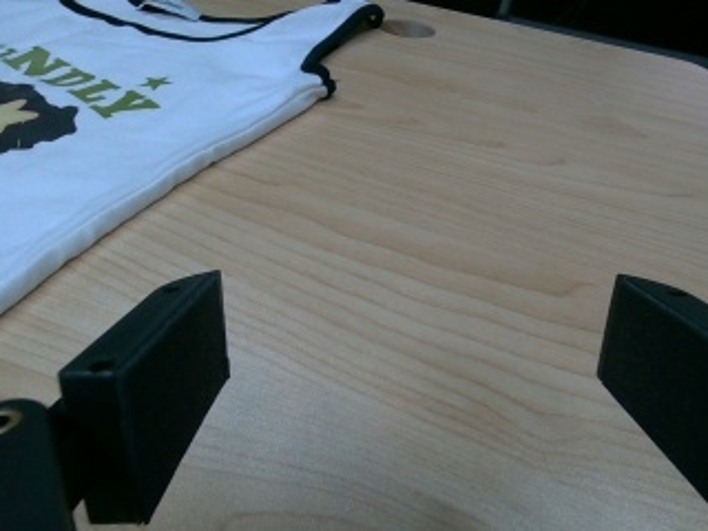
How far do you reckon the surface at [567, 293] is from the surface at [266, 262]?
about 113 millimetres

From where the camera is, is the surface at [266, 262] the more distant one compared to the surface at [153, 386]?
yes

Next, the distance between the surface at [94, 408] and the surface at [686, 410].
about 88 millimetres

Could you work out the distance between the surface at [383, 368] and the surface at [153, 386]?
about 88 millimetres

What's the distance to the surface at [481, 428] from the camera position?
about 135 millimetres

